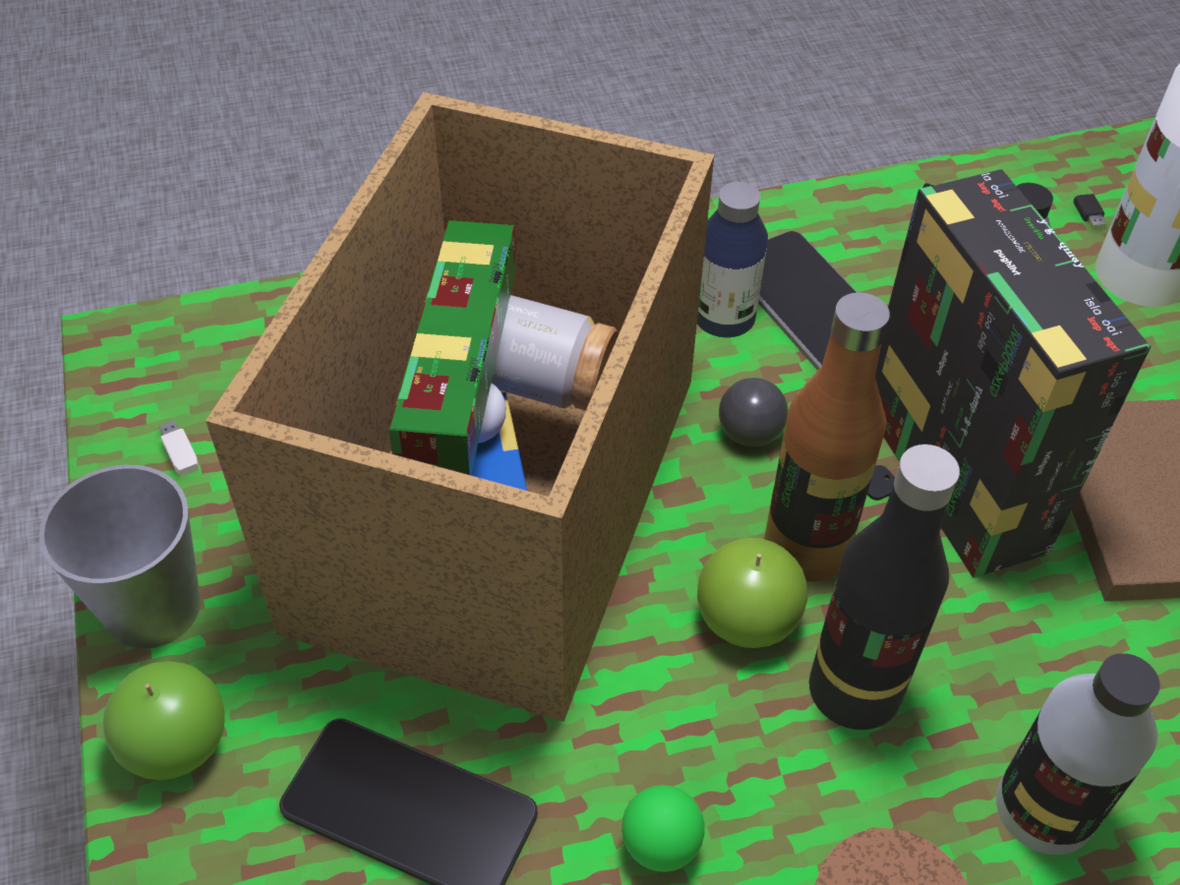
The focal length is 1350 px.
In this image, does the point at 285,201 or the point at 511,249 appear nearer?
the point at 511,249

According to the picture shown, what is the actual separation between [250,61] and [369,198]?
169.6 cm

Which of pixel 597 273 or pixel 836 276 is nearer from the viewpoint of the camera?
pixel 597 273

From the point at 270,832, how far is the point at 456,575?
20.1 centimetres

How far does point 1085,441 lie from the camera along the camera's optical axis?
0.826 meters

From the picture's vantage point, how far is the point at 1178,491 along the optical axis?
0.941 meters

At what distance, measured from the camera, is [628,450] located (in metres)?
0.826

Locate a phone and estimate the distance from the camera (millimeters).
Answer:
[408,808], 803 millimeters

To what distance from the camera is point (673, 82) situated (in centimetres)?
234.9

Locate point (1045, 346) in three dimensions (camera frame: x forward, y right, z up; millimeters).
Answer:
(767, 260, 55)

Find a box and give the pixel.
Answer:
(1001, 366)

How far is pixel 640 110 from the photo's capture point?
7.539 feet

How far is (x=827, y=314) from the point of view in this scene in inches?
41.92

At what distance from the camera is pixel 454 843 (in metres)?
0.790

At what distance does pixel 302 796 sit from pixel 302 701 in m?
0.069

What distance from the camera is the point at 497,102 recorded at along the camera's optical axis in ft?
7.571

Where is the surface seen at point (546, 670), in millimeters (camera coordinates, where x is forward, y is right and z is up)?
(805, -26, -136)

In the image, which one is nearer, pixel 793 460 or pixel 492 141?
pixel 793 460

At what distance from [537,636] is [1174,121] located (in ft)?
1.968
